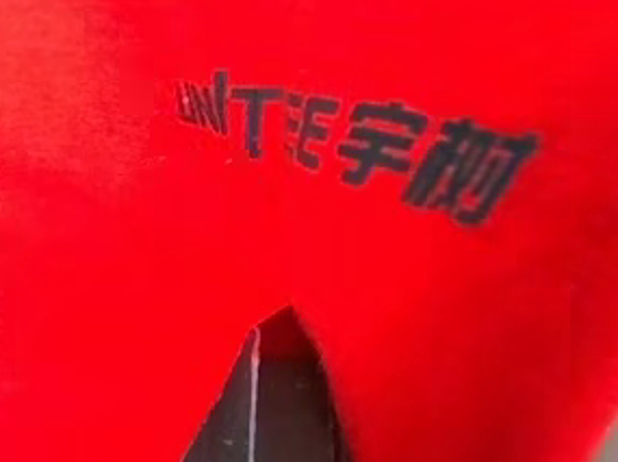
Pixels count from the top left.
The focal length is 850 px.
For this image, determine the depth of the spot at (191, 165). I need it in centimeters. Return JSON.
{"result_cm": 10.5}
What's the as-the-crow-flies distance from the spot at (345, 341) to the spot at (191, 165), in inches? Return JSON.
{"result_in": 1.7}
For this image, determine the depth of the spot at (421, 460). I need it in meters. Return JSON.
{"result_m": 0.066}
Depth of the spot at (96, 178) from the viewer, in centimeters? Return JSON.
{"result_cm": 11.7}
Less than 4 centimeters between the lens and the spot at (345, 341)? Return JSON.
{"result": false}
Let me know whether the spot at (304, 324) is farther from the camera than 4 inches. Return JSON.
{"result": false}
